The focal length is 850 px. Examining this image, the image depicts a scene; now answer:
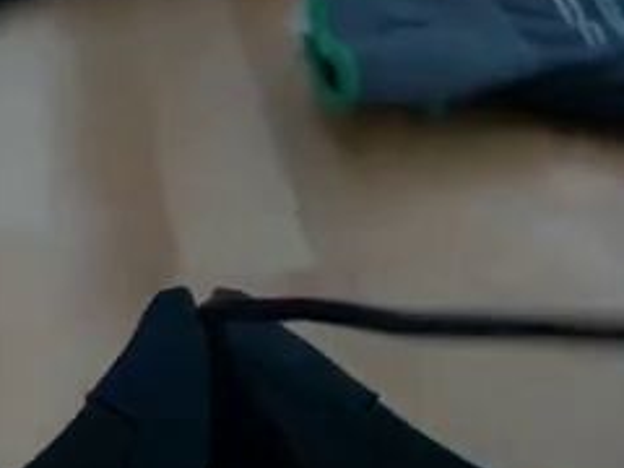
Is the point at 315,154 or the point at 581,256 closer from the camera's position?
the point at 581,256

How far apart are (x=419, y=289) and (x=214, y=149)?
0.100 m

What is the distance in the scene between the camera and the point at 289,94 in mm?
351

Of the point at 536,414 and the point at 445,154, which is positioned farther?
the point at 445,154

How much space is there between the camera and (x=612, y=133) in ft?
1.076

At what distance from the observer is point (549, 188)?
1.005 feet

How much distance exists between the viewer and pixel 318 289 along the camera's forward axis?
0.886 ft

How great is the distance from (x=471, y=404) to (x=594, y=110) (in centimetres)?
13.6

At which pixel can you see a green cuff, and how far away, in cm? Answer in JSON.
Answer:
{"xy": [331, 48], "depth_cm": 31.8}

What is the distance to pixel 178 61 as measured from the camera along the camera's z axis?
37.2 centimetres

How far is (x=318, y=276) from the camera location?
0.274 meters

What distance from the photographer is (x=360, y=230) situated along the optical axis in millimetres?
291

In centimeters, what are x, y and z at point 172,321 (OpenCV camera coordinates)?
(-1.6, 1.0, 9.4)

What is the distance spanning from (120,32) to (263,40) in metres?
0.070

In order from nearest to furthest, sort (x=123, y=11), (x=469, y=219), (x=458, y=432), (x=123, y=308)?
(x=458, y=432)
(x=123, y=308)
(x=469, y=219)
(x=123, y=11)

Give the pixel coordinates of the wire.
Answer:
(274, 315)

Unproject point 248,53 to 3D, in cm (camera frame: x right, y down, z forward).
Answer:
(-2.9, -8.1, 37.7)

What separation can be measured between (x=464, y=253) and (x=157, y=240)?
99 mm

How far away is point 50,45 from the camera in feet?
1.264
